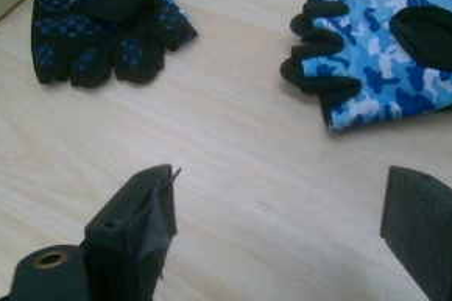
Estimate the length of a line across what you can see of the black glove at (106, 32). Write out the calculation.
Physical span ≈ 9.6 cm
Edges: (31, 32), (197, 32)
Span in the image = 197 − 31 = 166 px
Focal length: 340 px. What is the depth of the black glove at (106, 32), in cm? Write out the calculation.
Distance from the camera = focal length × physical span ÷ span in the image = 340 × 9.6 ÷ 166 = 19.7 cm
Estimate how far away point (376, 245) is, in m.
0.13
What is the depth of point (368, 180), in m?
0.14
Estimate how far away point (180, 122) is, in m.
0.17
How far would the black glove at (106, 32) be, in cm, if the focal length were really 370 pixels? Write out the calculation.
Distance from the camera = focal length × physical span ÷ span in the image = 370 × 9.6 ÷ 166 = 21.4 cm
